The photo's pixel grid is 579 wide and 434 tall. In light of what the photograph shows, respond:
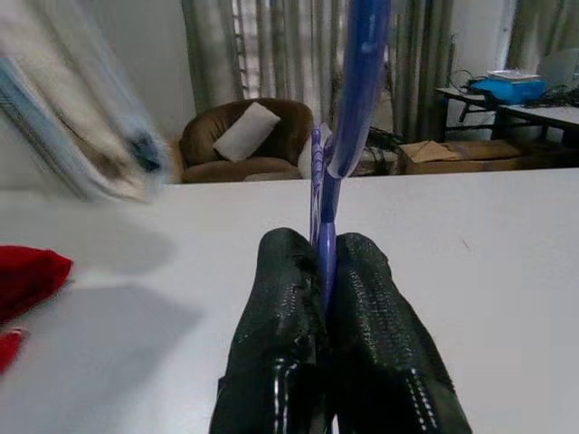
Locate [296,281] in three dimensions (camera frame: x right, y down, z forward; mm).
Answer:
(1, 13, 69)

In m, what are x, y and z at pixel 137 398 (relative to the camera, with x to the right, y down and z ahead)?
(-0.095, 0.114, 0.225)

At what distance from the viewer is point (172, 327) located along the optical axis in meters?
0.28

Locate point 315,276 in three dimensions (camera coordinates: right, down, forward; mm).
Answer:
(5, 13, 74)

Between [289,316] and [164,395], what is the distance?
205 mm

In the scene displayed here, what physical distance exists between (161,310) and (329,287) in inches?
10.26

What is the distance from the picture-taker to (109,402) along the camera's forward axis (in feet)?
0.73

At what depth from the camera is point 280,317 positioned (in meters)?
0.06

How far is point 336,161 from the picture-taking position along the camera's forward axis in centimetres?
6.8

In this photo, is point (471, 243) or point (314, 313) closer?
point (314, 313)

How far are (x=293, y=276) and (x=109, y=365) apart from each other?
23.6cm

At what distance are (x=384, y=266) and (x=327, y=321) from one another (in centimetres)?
1.8

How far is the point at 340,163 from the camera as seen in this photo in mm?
68

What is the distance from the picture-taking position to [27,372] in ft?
0.81

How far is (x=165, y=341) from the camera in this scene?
0.27 metres

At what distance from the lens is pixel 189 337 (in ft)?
0.89

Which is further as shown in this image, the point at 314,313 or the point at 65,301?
the point at 65,301

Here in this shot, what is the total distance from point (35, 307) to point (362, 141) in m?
0.36

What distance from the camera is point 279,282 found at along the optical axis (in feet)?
0.23

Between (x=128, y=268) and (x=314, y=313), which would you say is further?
(x=128, y=268)

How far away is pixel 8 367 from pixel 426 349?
30.2 cm
